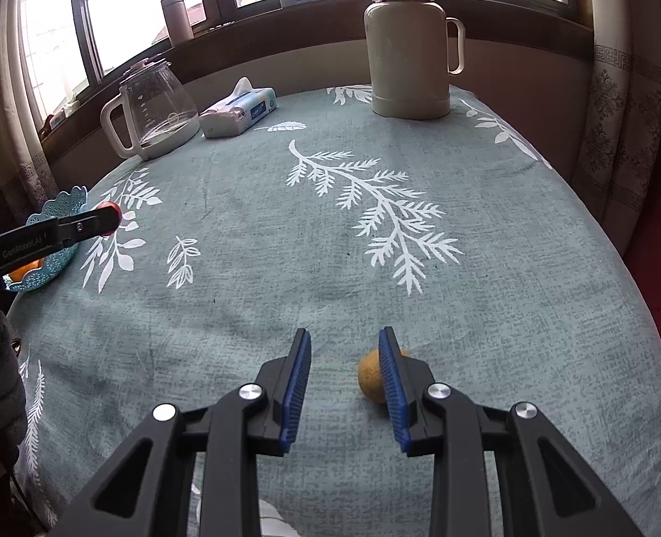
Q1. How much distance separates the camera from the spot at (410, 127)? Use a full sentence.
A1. From where the picture was taken, the spot at (410, 127) is about 13.2 inches away.

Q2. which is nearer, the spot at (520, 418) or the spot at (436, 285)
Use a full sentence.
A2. For the spot at (520, 418) versus the spot at (436, 285), closer to the camera is the spot at (520, 418).

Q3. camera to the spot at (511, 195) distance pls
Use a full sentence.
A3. Seen from the camera, the spot at (511, 195) lies at a depth of 8.5 inches.

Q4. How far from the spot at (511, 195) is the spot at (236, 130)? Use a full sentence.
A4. The distance separating the spot at (236, 130) and the spot at (511, 195) is roughly 16.3 inches.

